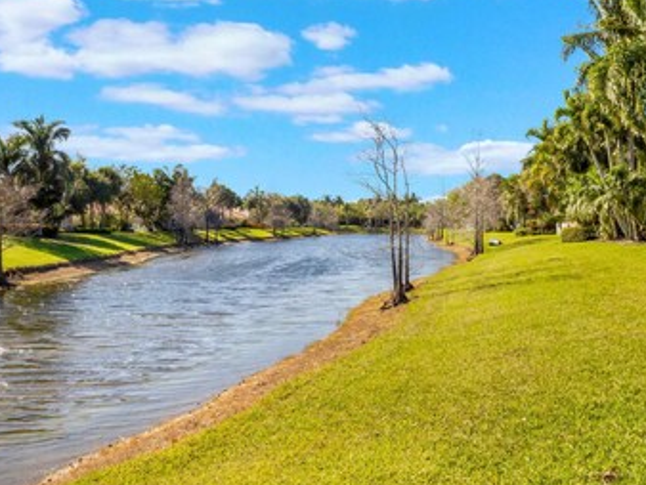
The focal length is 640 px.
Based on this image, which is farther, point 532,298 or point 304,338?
point 304,338

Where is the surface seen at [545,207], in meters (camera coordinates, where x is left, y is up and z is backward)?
(-23.16, 3.72, -67.28)

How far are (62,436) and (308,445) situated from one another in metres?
6.30

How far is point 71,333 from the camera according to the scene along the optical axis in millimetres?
24852

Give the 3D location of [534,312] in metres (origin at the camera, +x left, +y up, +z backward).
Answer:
(-5.48, -1.81, -16.88)

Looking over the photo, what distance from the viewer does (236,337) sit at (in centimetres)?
2387

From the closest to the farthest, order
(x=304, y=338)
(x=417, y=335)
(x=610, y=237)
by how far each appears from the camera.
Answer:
(x=417, y=335) < (x=304, y=338) < (x=610, y=237)

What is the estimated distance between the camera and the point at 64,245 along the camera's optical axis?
58276mm

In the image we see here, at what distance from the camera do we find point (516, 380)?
437 inches

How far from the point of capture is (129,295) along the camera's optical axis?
3730 cm

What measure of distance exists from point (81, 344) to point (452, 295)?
1359 cm

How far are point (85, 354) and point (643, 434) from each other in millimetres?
17405

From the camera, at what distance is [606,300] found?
16760 mm

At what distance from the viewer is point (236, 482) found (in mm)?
8097

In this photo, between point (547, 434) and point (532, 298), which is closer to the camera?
point (547, 434)

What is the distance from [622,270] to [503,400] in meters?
13.8

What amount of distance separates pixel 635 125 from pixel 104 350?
30.3 m

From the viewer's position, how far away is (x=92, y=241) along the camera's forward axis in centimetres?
6536

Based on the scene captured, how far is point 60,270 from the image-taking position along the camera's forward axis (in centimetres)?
4871

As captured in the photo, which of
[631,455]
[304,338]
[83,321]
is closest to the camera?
[631,455]

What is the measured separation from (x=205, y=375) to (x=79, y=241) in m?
50.5

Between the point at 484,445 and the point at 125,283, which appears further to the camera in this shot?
the point at 125,283

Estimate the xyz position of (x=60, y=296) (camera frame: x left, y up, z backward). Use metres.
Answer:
(14.82, -3.05, -36.06)
